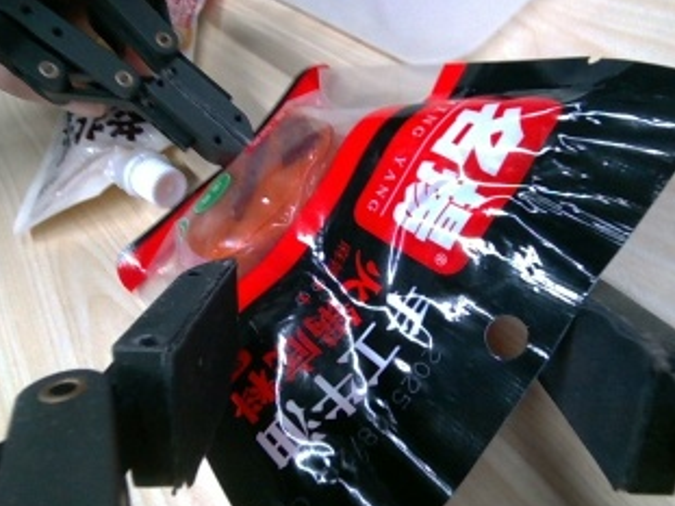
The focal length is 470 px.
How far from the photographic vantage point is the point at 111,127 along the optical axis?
21.2 centimetres

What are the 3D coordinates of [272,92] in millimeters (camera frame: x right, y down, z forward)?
(-29, -71, 209)

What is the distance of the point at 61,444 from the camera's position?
54mm

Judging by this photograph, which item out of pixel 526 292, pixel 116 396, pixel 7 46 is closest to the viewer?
pixel 116 396

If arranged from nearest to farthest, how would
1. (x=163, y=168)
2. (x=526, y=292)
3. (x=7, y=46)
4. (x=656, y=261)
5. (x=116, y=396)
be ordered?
(x=116, y=396) → (x=526, y=292) → (x=656, y=261) → (x=7, y=46) → (x=163, y=168)

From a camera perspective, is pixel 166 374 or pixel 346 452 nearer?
pixel 166 374

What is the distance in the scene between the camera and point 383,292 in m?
0.102

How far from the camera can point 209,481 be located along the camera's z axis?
133mm

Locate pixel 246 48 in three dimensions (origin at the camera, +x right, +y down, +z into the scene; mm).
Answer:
(-45, -100, 232)

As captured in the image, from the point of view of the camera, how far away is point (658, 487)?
2.72 inches

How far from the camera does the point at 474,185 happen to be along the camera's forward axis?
99 millimetres

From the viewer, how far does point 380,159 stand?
0.375 ft

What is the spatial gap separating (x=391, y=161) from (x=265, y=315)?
4.7 centimetres

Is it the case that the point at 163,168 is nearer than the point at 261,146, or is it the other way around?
the point at 261,146

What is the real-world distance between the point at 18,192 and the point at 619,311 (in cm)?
27.9

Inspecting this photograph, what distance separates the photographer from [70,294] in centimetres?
19.5

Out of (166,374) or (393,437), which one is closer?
(166,374)

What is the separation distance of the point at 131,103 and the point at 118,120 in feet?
0.186

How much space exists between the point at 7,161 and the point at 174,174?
0.148m

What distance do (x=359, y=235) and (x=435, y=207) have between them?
1.9cm

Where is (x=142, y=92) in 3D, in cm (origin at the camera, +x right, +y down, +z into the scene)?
(-6.8, -5.6, 16.4)

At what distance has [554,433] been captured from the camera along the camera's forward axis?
4.37 inches

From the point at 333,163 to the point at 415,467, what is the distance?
0.244 ft
